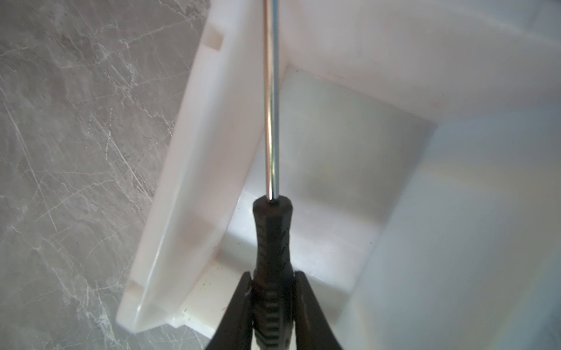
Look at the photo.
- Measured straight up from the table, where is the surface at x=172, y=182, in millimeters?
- 72 millimeters
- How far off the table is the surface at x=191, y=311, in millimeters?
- 45 millimeters
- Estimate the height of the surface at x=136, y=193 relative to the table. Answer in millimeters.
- 0 millimeters
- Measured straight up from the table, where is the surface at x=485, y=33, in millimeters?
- 71 millimeters
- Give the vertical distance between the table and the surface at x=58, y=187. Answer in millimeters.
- 0 millimeters
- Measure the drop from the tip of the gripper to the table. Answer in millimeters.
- 54 millimeters
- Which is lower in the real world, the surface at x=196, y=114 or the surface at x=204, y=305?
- The surface at x=204, y=305
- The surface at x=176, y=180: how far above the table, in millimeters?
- 72 millimeters
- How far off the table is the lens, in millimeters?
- 142 millimeters
